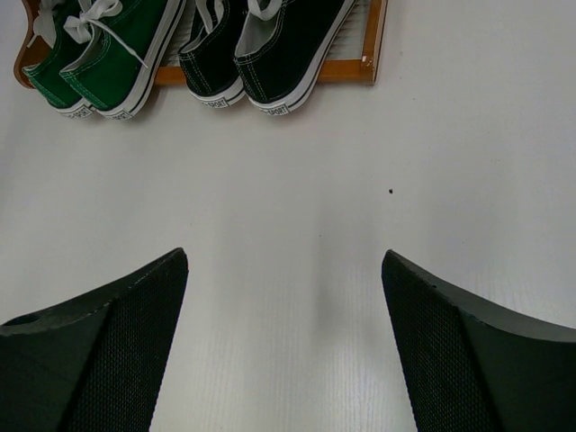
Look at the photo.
Of the point at x=437, y=292 and the point at x=38, y=281, the lower depth value goes to the point at x=437, y=292.
The point at x=437, y=412 is at a depth of 9.4 cm.
Going straight from the point at x=437, y=412 to the point at x=23, y=169 covers 56.6 cm.
Relative to the camera, the point at x=452, y=178 sits at a depth of 30.9 cm.
Of the point at x=23, y=169 and the point at x=290, y=356, the camera is closer to the point at x=290, y=356.
The distance between the lens and the point at x=472, y=99 is 32.2 cm.
As the crow flies, the point at x=472, y=99 to the point at x=452, y=178 is 8.0 cm.
